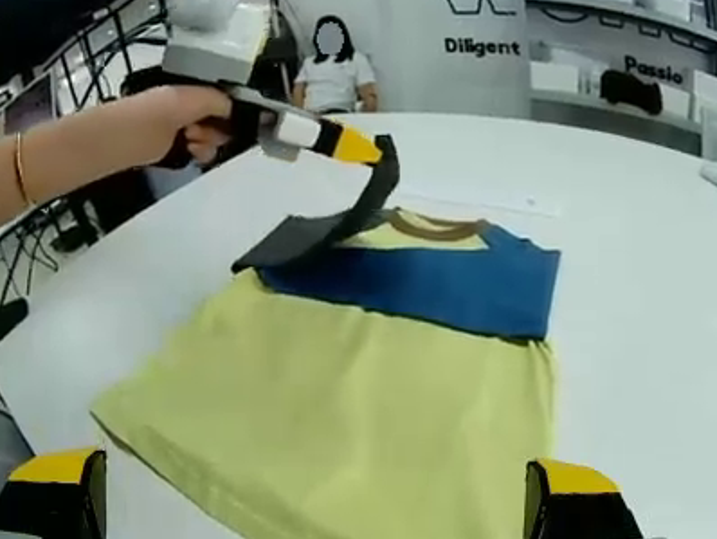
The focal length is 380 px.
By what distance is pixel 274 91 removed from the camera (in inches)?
98.84

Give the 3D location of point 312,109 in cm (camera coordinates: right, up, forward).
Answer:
(-25.2, 97.8, 216.1)

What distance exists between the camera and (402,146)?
0.797 meters

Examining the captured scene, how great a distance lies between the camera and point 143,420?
25.9 centimetres

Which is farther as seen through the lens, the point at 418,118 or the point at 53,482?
the point at 418,118

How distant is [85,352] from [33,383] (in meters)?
0.082

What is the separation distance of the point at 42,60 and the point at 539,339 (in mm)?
7074

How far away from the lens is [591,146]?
2.430 ft

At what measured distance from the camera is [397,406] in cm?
26.2

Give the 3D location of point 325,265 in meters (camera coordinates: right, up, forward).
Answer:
(-0.036, 0.004, 0.419)

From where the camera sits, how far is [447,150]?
0.747m

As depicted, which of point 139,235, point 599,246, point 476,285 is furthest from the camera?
point 139,235

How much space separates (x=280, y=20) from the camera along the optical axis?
221.1 centimetres

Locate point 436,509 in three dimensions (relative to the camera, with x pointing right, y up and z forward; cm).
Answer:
(5.2, -14.1, 19.3)

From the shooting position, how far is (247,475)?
219mm

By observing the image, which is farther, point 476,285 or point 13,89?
point 13,89

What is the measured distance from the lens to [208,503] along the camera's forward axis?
0.203 metres

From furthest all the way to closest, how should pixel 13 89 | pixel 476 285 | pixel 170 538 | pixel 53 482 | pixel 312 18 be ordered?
pixel 13 89 → pixel 312 18 → pixel 476 285 → pixel 170 538 → pixel 53 482

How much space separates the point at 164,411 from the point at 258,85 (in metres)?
2.758

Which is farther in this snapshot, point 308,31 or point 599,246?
point 308,31

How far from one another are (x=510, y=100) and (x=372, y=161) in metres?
2.511

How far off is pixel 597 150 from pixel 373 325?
73.6 centimetres

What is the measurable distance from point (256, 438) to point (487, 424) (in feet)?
0.537
